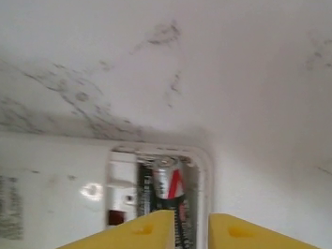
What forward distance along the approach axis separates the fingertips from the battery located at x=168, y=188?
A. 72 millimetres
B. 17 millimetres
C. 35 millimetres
C
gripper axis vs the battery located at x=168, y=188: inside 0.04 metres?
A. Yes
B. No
A
